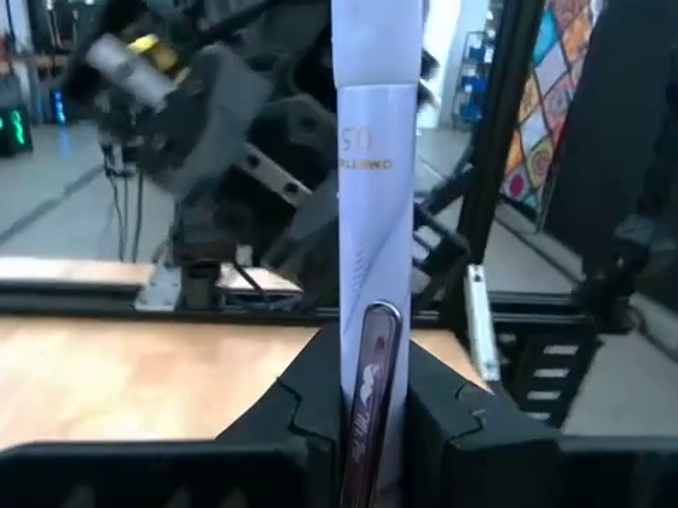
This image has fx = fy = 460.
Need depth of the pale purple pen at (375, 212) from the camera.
0.2 feet.

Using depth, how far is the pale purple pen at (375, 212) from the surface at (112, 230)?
11.0 feet.

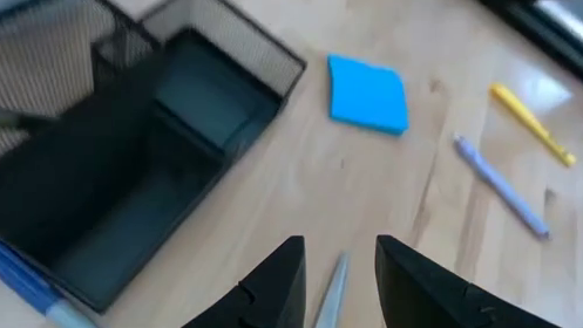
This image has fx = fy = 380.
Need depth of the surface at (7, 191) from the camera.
0.7 feet.

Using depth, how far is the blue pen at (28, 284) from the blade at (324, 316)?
0.6 feet.

